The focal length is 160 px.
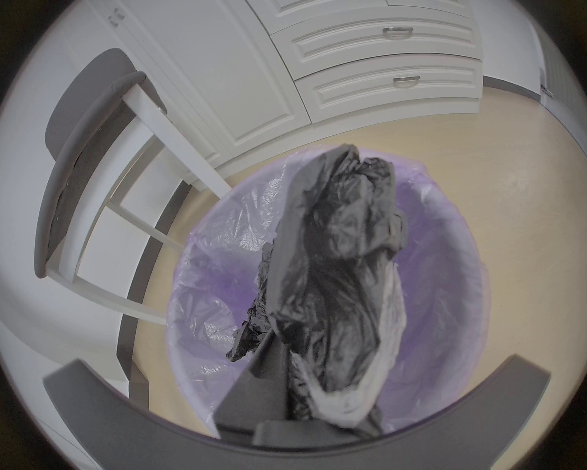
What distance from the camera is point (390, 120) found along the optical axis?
1.646ft

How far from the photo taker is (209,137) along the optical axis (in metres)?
0.606

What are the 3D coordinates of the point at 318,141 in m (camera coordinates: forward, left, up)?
(0.624, -0.110, 0.404)

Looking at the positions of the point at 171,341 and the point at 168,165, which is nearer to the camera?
the point at 171,341

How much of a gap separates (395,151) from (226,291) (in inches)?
22.61

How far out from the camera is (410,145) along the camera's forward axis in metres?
0.399

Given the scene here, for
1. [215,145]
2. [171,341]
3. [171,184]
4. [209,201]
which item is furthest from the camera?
[171,184]

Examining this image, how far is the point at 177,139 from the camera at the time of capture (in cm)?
15.7

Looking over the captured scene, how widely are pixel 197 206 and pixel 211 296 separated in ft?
2.774

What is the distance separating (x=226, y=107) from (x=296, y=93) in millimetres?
280

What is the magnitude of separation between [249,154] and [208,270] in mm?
709

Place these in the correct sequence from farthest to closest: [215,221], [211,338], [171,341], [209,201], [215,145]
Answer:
[209,201] > [215,145] > [215,221] > [211,338] > [171,341]

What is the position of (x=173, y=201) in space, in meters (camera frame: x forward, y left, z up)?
(0.922, 0.832, 0.231)

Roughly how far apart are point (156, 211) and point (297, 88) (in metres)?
1.028

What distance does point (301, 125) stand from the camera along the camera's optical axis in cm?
57.3

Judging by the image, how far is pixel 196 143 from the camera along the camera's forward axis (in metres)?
0.627

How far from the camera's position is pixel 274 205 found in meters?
0.164

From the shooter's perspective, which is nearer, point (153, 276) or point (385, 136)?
point (385, 136)

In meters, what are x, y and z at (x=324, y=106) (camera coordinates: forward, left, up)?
(0.493, -0.117, 0.486)

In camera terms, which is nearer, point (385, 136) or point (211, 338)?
point (211, 338)

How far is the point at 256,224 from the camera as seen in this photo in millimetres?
168

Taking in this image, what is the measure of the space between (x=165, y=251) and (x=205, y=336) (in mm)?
904

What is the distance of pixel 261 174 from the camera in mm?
156
